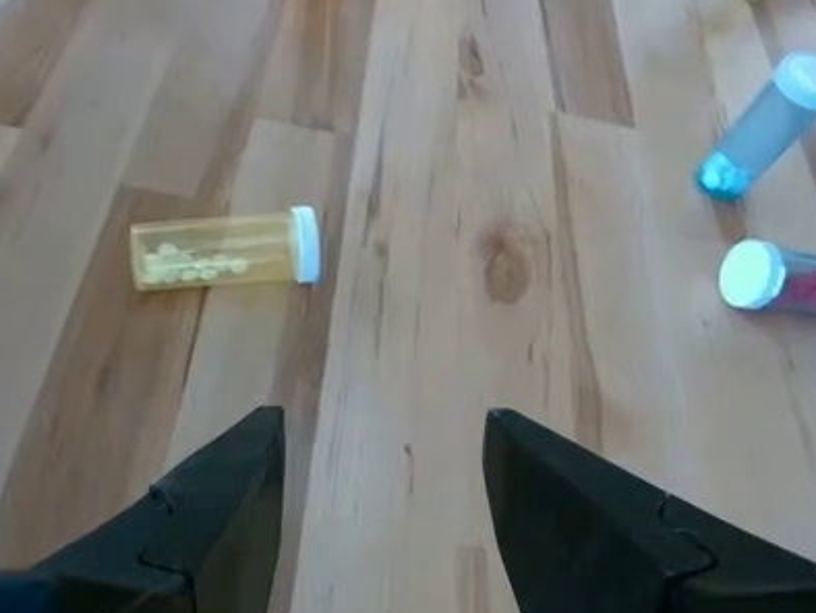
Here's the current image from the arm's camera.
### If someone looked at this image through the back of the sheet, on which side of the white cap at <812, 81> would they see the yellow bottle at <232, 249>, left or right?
right

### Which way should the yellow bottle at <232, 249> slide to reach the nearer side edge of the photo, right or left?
left

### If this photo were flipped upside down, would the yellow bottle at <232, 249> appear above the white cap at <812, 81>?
yes

